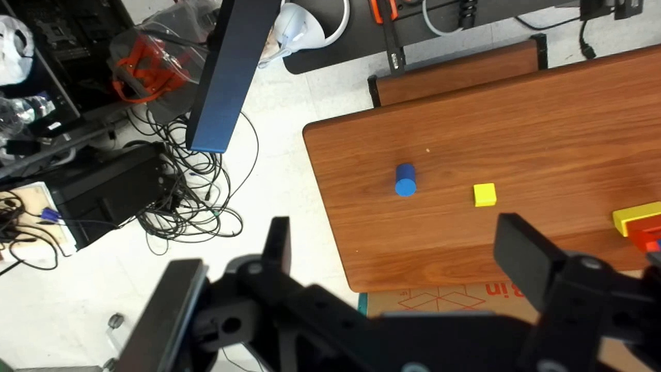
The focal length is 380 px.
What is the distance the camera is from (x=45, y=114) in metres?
1.086

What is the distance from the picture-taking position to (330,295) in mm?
94

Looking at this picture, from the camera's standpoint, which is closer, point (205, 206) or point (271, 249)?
point (271, 249)

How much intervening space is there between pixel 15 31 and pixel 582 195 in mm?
1270

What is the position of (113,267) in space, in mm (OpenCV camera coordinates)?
(-1219, 455, 2132)

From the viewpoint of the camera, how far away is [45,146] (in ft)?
4.158

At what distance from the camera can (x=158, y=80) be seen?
1.226 metres

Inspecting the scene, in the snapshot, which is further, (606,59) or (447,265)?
(447,265)

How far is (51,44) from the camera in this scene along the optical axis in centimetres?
107.0

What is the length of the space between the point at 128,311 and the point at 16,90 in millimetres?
1657

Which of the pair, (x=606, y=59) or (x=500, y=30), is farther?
(x=500, y=30)

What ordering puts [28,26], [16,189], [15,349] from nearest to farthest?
1. [28,26]
2. [16,189]
3. [15,349]

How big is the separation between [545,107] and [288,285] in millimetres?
561

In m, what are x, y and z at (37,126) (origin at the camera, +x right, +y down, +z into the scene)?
(-0.852, -0.175, 1.104)

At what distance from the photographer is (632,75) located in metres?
0.505

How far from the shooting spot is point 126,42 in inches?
46.10

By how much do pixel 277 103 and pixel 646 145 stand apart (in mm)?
1183

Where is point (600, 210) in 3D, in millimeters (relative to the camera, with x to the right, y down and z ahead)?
(425, 38, 596)

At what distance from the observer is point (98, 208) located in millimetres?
1287

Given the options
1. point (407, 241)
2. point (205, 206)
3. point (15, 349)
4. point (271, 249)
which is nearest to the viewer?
point (271, 249)

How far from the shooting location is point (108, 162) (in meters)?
1.395

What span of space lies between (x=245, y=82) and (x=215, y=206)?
1.570 meters

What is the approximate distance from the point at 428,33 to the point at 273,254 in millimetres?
458
